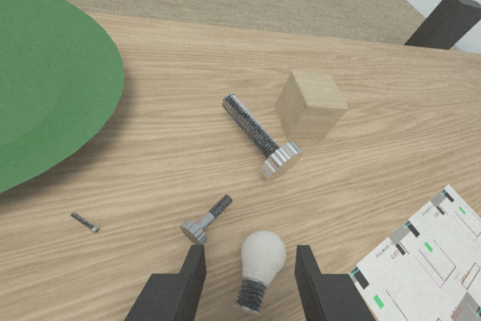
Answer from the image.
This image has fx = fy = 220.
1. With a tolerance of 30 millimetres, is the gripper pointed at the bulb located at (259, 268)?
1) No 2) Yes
2
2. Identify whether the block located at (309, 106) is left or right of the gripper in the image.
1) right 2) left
1
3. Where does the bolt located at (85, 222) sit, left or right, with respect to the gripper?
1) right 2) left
2
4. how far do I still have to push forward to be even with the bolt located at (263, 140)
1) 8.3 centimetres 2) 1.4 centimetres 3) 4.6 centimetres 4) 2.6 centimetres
1
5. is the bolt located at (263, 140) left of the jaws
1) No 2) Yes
1
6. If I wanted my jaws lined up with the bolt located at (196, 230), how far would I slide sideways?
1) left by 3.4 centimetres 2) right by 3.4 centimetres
1
